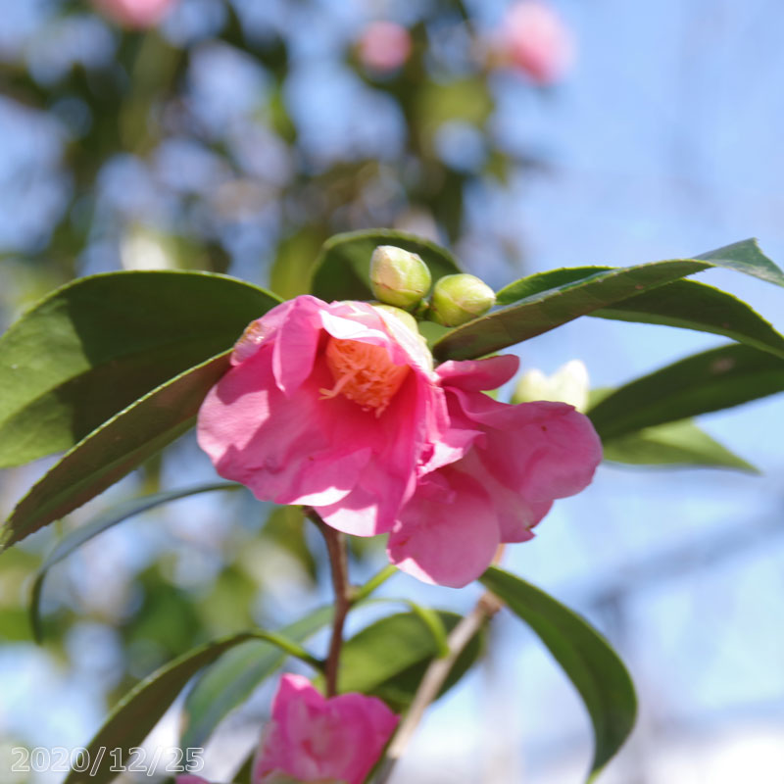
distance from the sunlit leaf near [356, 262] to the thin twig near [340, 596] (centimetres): 8
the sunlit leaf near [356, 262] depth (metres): 0.31
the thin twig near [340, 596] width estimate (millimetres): 3
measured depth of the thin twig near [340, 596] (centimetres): 30
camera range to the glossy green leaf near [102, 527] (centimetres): 31
